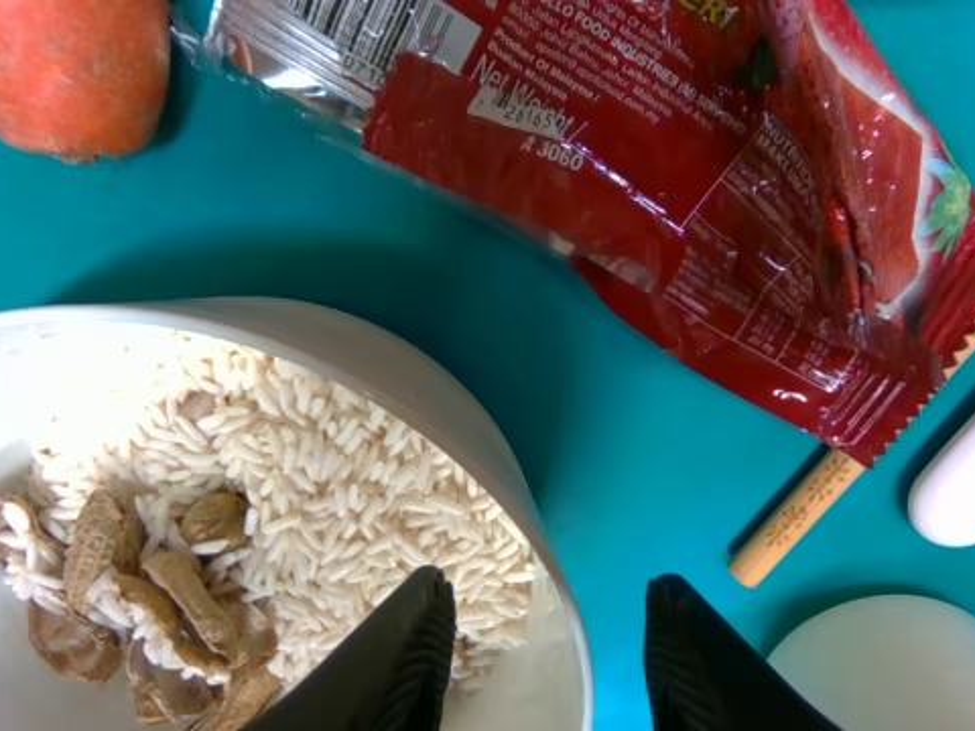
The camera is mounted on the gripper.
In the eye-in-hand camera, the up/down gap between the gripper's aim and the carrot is 7.1 cm up.
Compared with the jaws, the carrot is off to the left.
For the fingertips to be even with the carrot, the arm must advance 2.2 cm.
